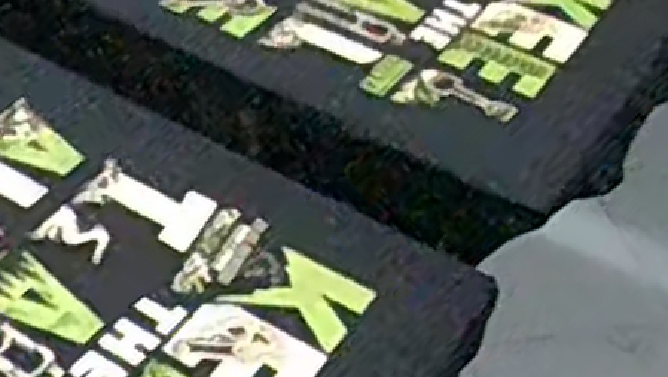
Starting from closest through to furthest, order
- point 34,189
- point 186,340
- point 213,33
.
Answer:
point 186,340 → point 34,189 → point 213,33

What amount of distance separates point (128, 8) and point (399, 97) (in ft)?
0.934

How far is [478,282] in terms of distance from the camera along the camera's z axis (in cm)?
88.3

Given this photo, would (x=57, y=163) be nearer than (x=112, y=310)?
No

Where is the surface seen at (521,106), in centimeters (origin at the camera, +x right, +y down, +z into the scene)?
(16.4, -7.2, 103.8)

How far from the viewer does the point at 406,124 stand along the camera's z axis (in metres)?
1.029

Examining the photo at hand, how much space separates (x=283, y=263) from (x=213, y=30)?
0.312 m

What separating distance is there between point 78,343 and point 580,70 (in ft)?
1.792

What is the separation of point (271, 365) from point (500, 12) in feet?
1.598

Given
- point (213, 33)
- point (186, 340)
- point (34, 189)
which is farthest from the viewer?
point (213, 33)

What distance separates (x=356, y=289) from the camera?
845 mm

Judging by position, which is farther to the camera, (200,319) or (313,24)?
(313,24)

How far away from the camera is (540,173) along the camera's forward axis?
1.025 m

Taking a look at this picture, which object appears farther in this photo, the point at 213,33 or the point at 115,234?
the point at 213,33

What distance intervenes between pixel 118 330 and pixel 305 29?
39.6 cm

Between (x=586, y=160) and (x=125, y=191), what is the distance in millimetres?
408

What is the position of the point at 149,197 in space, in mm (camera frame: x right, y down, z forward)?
(-142, 7, 889)

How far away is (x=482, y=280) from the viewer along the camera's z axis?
0.884 metres

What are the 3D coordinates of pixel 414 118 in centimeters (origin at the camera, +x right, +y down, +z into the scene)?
(7.0, -6.1, 102.9)

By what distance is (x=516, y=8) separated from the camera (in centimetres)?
113.8

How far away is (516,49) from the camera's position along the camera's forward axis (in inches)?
42.73

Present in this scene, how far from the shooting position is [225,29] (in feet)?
3.561

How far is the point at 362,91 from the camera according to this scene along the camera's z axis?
1042 mm
